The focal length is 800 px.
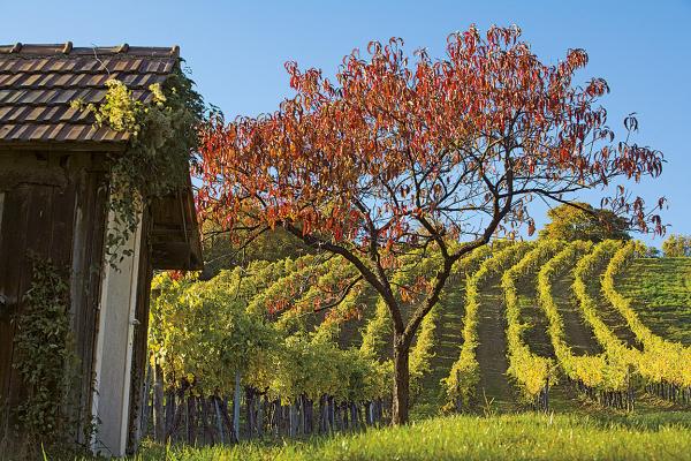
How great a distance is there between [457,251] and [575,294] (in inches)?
1601

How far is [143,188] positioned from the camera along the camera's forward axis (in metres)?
7.48

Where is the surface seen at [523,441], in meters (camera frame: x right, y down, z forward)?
(1.67, 1.98, 7.47)

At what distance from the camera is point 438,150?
12797 millimetres

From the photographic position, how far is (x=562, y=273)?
2344 inches

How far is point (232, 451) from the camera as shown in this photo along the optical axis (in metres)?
6.99

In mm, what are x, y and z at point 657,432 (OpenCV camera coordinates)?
(3472, 2253, 8875)

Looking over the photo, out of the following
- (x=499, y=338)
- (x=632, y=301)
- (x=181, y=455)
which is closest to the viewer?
(x=181, y=455)

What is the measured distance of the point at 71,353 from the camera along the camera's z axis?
6.81m

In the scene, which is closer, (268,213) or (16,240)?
(16,240)

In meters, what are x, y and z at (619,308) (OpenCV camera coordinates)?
(16.39, 4.66, 47.72)

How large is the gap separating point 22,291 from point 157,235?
4140 millimetres

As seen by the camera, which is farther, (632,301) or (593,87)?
(632,301)

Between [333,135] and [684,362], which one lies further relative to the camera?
[684,362]

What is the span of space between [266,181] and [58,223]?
5.04 meters

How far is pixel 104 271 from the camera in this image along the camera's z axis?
7.34 m

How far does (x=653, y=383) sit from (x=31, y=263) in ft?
107

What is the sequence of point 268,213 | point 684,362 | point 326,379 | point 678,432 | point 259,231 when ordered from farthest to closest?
1. point 684,362
2. point 326,379
3. point 259,231
4. point 268,213
5. point 678,432

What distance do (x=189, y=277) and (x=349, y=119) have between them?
6907 millimetres

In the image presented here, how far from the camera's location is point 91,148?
679 cm

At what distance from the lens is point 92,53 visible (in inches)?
339

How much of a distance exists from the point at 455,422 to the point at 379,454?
341 cm

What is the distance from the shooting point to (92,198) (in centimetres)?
725
